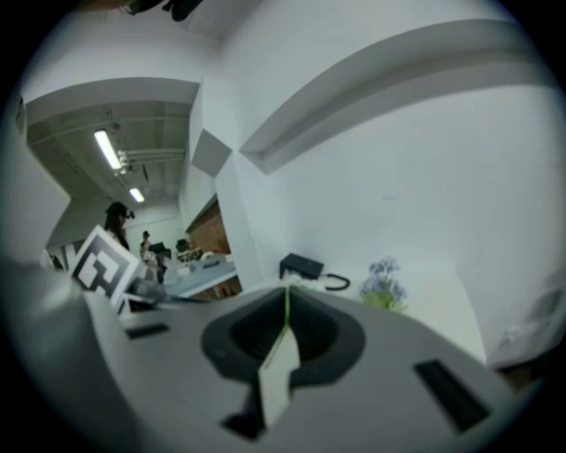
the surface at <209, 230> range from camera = 85.1 in
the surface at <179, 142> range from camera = 89.9 in
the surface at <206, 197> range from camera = 56.1 in
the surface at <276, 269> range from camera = 29.1 in
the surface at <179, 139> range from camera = 86.9 in
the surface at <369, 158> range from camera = 15.7 in
